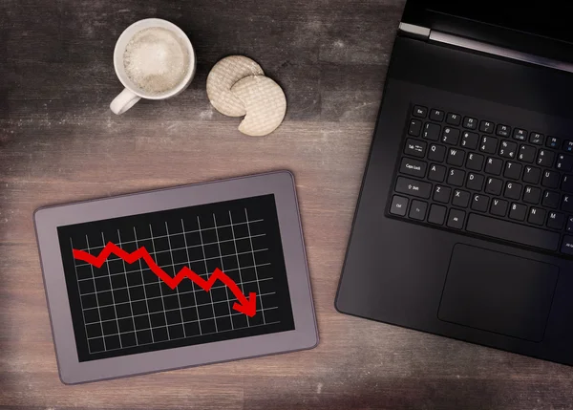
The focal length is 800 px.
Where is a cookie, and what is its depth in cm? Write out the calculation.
Location: (227, 80)
Endpoints: (219, 111), (241, 55)
Apparent size = sqrt((241 - 219)^2 + (111 - 55)^2) = 60 px
Actual size: about 6.0 cm
Depth = focal length * actual size / apparent size = 800 * 6.0 / 60 = 80.0 cm
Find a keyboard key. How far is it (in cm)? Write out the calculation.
Location: (513, 232)
Endpoints: (468, 222), (572, 248)
Apparent size = sqrt((572 - 468)^2 + (248 - 222)^2) = 107 px
Actual size: about 10.6 cm
Depth = focal length * actual size / apparent size = 800 * 10.6 / 107 = 79.3 cm
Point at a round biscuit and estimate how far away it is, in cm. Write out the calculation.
Location: (260, 104)
Endpoints: (255, 75), (265, 134)
Apparent size = sqrt((265 - 255)^2 + (134 - 75)^2) = 60 px
Actual size: about 6.0 cm
Depth = focal length * actual size / apparent size = 800 * 6.0 / 60 = 80.0 cm
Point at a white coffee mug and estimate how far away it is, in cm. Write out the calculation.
Location: (129, 84)
Endpoints: (116, 113), (174, 24)
Apparent size = sqrt((174 - 116)^2 + (113 - 24)^2) = 106 px
Actual size: about 10.3 cm
Depth = focal length * actual size / apparent size = 800 * 10.3 / 106 = 77.7 cm
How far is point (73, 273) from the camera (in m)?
0.82
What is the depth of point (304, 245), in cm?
82.1
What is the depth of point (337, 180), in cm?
82.6
